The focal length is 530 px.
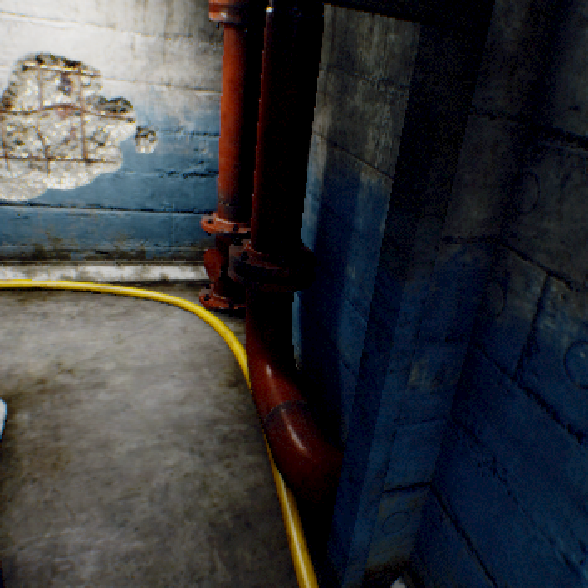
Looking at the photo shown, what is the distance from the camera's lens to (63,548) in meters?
2.33

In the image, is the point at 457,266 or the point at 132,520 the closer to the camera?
the point at 457,266

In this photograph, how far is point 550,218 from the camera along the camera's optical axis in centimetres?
132

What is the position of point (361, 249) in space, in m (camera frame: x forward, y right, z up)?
(2.46, 0.33, 0.20)

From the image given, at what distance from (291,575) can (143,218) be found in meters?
3.22

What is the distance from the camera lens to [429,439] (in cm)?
182

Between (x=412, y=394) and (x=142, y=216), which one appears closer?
(x=412, y=394)

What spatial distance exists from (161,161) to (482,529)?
3737mm

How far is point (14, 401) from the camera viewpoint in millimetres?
3188

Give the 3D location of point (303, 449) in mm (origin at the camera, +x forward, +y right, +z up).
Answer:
(2412, 56, -708)

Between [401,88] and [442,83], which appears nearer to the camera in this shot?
[442,83]

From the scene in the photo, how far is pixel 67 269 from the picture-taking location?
459 cm

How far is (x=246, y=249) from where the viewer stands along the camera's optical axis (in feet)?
9.77

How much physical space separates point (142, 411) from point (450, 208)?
2.37 m

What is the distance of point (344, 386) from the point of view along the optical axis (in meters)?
2.70

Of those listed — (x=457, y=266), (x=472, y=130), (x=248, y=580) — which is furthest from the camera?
(x=248, y=580)

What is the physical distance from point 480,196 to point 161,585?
6.36 ft

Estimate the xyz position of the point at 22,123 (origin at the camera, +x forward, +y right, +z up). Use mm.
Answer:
(4103, -1902, 1211)

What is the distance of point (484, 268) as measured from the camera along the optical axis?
1.56 m

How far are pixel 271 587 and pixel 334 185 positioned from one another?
1886 millimetres

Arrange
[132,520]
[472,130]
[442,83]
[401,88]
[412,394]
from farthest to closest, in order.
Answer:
[132,520]
[401,88]
[412,394]
[472,130]
[442,83]

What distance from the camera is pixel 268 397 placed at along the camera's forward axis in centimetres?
280

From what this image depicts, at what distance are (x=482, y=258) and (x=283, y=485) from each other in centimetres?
164
